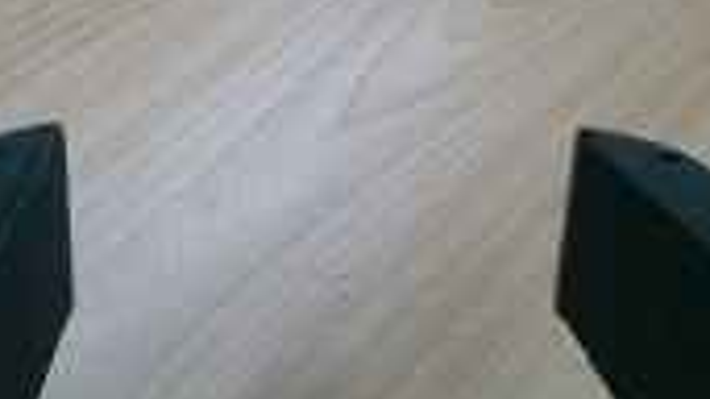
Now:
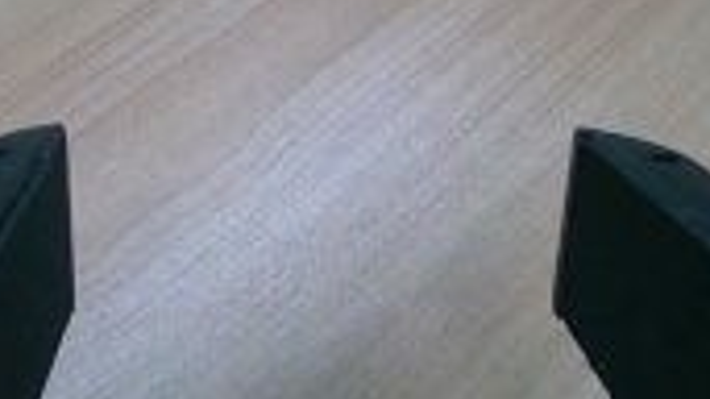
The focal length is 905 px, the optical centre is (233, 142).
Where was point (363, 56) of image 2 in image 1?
[270, 285]
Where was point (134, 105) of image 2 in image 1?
hidden
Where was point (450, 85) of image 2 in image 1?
[367, 326]
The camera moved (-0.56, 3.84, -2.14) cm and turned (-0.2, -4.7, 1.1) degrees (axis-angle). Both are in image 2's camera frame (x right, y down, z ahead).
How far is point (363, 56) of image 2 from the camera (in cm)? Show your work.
Match in image 1: (270, 285)
Lens distortion: small
Without the rotation = (270, 285) rotated by (0.2, 4.7, -1.1) degrees = (347, 281)
Disparity in y = 281 - 56 = 225 px
Pixels from centre = 281 - 142 = 139 px
Depth = (focal length × move down - pixels from centre × move ahead) / disparity = (905 × 3.84 - 139 × (-2.14)) / 225 = (3475.2 - (-297.46)) / 225 = 3772.66 / 225 = 16.8 cm
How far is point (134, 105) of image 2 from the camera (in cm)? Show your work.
Match in image 1: hidden, so can't triangulate
Estimated depth ≈ 16.2 cm
